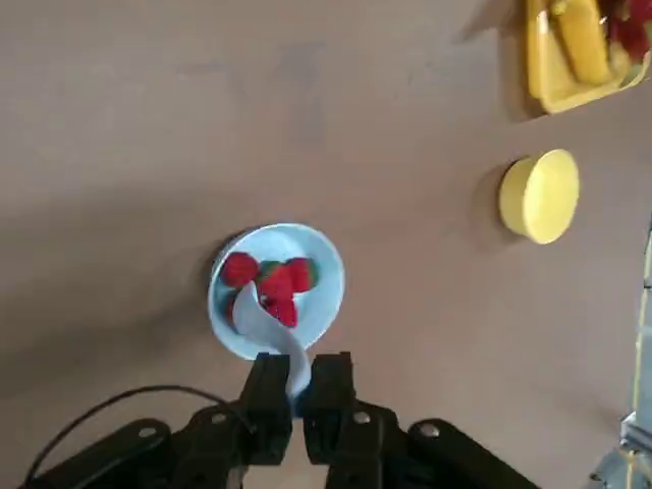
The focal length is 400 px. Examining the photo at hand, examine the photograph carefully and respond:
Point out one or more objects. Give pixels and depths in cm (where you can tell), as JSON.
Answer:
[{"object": "red strawberries", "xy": [276, 282], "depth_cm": 33.0}, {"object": "spoon", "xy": [270, 332]}]

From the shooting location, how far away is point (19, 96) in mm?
254

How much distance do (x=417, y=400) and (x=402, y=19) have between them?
448 mm

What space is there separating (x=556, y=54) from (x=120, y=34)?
1.695ft

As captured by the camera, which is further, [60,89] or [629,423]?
[629,423]

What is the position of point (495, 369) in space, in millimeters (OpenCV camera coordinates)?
(252, 183, 594)

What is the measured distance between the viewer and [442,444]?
0.316 feet

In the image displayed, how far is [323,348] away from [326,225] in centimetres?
13.3

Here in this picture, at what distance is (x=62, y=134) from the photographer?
10.59 inches

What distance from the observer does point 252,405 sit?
0.369 ft

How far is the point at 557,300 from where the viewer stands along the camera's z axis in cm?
64.5

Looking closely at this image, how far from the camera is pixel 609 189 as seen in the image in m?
0.66

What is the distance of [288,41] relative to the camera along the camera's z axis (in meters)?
0.34

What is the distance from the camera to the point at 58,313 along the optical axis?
289 mm

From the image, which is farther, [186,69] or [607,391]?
[607,391]

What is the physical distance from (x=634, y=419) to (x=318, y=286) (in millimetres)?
979

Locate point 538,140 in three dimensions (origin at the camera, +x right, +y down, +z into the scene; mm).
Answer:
(286, -149, 535)

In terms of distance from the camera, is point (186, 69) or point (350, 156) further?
point (350, 156)
